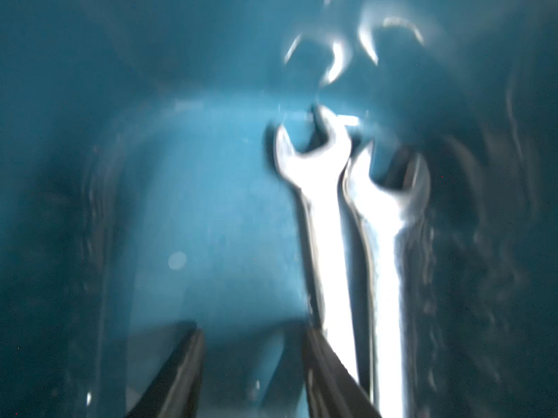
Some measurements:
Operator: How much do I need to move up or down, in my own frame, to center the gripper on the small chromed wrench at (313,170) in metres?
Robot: up: 0.057
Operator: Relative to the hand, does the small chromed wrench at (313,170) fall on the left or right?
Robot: right
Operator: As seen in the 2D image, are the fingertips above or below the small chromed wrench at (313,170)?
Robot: below
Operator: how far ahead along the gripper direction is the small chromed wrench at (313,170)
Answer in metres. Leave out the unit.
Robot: 0.028
